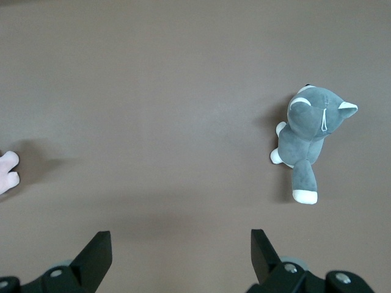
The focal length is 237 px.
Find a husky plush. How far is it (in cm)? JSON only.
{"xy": [309, 138], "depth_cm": 51.6}
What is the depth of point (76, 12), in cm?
62.9
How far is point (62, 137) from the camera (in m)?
0.63
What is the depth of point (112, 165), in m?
0.63
